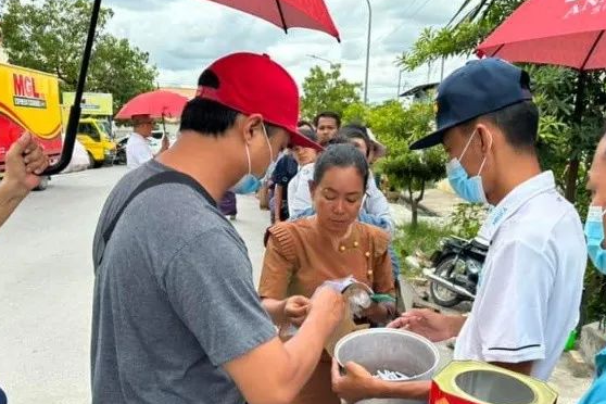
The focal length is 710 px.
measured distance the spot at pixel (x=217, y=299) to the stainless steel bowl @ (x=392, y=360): 566 millimeters
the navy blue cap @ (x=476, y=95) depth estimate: 1381 millimeters
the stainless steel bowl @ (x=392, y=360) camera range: 1524 millimeters
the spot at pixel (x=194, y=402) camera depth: 1191 millimeters
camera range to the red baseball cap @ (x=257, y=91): 1236 millimeters
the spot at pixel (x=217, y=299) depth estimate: 1073 millimeters
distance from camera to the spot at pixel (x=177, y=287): 1089 millimeters
